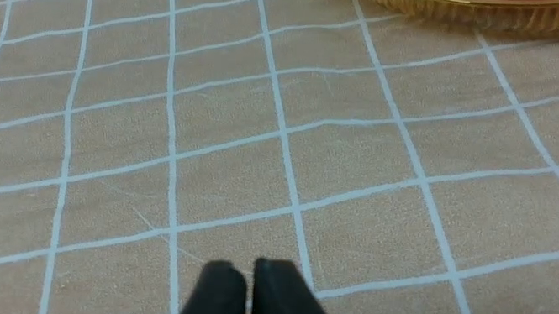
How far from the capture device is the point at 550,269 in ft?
0.857

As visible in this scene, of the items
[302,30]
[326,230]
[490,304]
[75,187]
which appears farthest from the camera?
[302,30]

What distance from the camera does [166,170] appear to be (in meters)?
0.317

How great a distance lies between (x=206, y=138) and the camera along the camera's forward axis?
0.328 meters

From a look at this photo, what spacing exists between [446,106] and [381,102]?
0.089ft

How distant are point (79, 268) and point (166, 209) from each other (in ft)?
0.134

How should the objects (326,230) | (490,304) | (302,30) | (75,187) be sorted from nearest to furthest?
(490,304), (326,230), (75,187), (302,30)

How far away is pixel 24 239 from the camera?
0.301m

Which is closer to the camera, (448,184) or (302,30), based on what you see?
(448,184)

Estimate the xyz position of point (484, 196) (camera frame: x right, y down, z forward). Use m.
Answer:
(0.075, 0.015, 0.286)

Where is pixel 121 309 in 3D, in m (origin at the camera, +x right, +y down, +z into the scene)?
(-0.057, 0.055, 0.272)

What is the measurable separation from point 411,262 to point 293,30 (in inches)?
5.98

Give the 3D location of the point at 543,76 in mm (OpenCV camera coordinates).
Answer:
(112, -34, 330)

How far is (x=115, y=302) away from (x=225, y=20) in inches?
6.91

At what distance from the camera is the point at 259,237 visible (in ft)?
0.938

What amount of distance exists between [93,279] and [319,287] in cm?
8.5

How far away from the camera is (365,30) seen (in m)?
0.370

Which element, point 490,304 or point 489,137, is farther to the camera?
point 489,137

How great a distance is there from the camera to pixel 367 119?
0.323 m

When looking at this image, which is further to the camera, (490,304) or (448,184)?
(448,184)

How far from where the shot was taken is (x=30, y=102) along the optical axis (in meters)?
0.364

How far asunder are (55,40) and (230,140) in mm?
139

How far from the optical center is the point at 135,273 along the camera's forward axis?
28.1 centimetres
